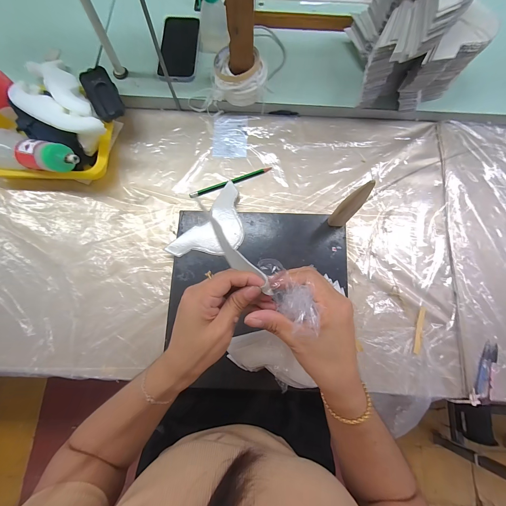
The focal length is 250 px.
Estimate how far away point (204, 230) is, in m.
0.446
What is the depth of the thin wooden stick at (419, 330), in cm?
43.5
